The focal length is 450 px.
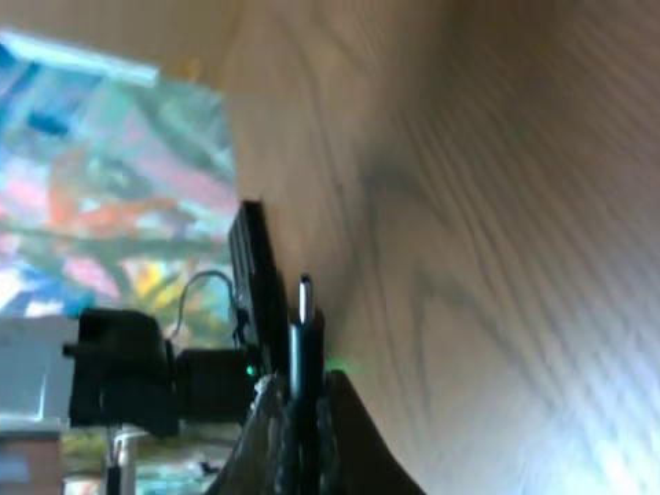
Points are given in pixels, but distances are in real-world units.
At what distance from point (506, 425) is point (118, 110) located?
0.80 metres

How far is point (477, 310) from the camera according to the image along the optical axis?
8.24 inches

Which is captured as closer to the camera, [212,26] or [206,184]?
[212,26]

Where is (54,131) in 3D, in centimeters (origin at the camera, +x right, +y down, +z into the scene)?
(-50.1, -21.2, 76.8)

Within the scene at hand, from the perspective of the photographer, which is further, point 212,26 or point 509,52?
point 212,26

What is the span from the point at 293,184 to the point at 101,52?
0.49 meters

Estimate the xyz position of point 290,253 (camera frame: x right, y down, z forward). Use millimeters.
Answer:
(-37, 6, 409)

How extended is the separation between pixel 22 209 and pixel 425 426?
96.4 centimetres

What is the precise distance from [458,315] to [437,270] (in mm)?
27

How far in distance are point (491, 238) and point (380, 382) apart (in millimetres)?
113

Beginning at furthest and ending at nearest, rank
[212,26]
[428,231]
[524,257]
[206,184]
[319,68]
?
[206,184], [212,26], [319,68], [428,231], [524,257]

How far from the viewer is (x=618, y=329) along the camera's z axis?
156 mm

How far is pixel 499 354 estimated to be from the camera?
0.20m

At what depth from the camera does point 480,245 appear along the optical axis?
0.21 meters

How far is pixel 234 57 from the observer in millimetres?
680

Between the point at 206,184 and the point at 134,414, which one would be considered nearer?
the point at 134,414

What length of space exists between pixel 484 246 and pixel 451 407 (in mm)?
78

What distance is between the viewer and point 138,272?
1104 millimetres

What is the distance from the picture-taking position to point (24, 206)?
875 millimetres

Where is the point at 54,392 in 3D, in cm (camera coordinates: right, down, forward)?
(-17.7, 9.3, 27.1)

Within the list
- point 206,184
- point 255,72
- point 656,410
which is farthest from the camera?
point 206,184

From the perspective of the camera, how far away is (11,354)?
0.897ft

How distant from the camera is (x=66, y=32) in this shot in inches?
25.21
